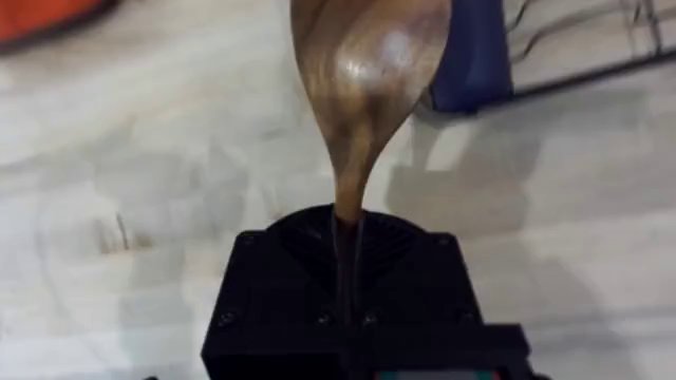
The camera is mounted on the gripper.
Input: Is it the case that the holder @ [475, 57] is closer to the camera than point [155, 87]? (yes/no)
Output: yes
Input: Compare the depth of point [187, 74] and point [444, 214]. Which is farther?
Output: Point [187, 74], by depth.
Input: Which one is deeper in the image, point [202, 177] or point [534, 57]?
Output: I think point [202, 177].
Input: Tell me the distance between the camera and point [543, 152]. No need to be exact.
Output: The camera is 349 millimeters from point [543, 152].
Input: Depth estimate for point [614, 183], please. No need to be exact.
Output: The depth is 336 millimeters.
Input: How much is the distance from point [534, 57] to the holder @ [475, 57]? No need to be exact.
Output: Close to 100 millimeters.
